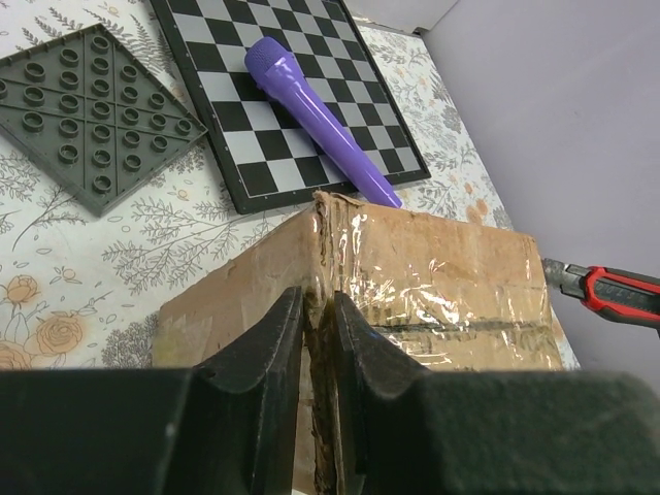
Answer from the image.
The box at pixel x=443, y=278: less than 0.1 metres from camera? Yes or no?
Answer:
No.
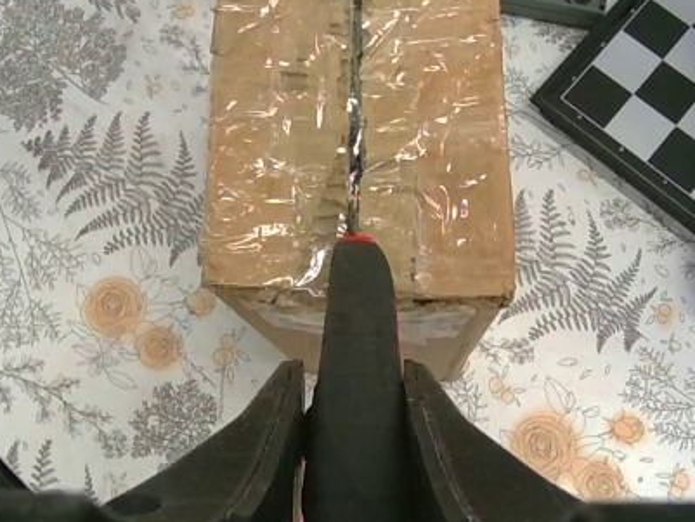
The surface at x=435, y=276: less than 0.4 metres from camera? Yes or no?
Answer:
Yes.
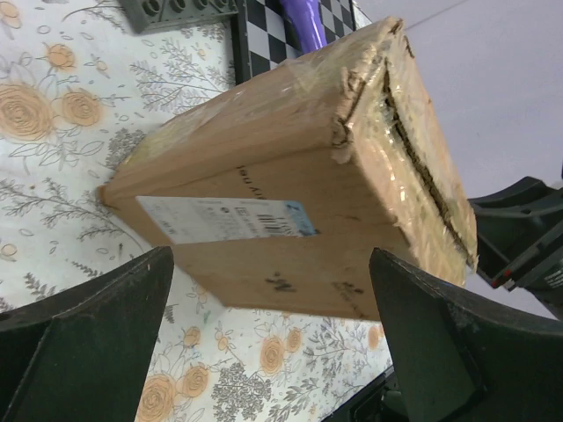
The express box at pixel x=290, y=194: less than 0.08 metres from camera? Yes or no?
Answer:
No.
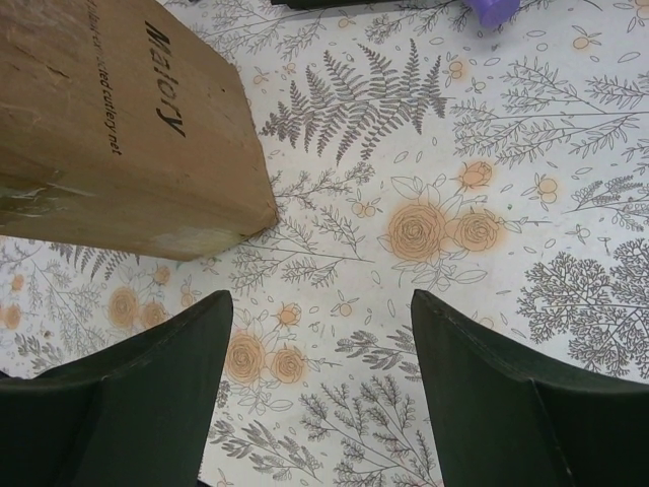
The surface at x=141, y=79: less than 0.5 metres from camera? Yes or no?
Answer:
Yes.
